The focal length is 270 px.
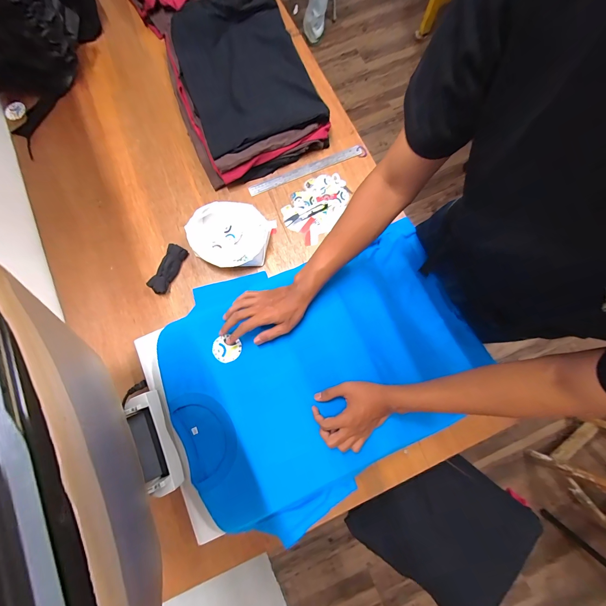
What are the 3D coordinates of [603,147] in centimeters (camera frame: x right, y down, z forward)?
(29.7, -15.4, 27.0)

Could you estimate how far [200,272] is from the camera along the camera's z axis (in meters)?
0.700

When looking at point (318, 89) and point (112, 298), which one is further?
point (318, 89)

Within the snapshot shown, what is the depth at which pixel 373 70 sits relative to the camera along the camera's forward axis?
1.820 meters

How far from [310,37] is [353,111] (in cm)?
66.2

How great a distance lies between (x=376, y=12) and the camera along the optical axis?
1.942 meters

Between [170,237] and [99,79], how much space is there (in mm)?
549

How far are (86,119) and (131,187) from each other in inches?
9.85

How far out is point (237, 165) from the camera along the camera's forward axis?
2.257ft

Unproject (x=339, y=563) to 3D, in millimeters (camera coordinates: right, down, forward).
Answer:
(169, 1211, 1269)

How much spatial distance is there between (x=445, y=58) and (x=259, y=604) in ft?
7.436

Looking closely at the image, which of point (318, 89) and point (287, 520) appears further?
point (318, 89)

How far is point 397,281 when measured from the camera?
686mm

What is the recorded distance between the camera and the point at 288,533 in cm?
56.5

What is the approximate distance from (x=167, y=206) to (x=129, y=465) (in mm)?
602

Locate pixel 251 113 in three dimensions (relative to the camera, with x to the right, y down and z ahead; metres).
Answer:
(-0.138, -0.509, 0.733)

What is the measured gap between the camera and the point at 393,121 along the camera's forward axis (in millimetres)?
1662

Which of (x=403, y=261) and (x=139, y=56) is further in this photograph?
(x=139, y=56)

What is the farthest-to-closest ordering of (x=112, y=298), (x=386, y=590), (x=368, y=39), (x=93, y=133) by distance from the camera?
(x=368, y=39) → (x=386, y=590) → (x=93, y=133) → (x=112, y=298)

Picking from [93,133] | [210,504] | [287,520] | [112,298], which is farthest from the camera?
[93,133]

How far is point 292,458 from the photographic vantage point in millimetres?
527

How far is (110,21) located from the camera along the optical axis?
33.09 inches

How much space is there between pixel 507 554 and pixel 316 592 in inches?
38.20
